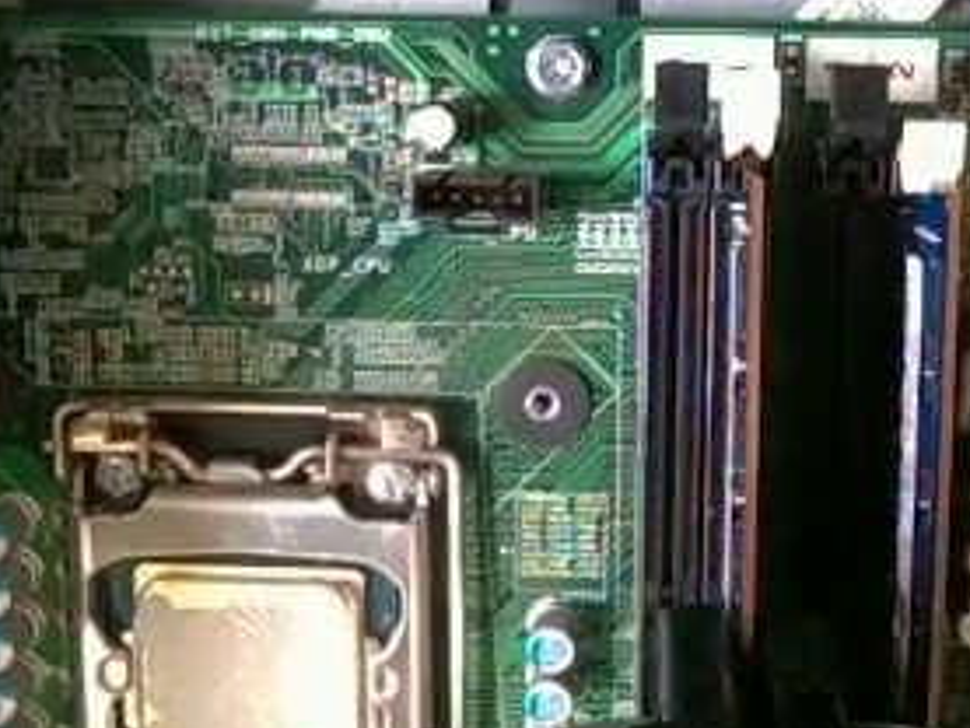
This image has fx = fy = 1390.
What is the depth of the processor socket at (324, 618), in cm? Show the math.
Physical size ≈ 5.0 cm
Endpoints: (82, 638), (459, 608)
Apparent size = sqrt((459 - 82)^2 + (638 - 608)^2) = 378 px
Distance from the camera = focal length * physical size / apparent size = 1390 * 5.0 / 378 = 18.4 cm
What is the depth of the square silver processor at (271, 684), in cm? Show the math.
Physical size ≈ 3.0 cm
Endpoints: (134, 684), (365, 684)
Apparent size = 365 - 134 = 231 px
Distance from the camera = focal length * physical size / apparent size = 1390 * 3.0 / 231 = 18.1 cm
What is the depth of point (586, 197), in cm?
17.6
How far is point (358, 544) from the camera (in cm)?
17.9
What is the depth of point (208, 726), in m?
0.182
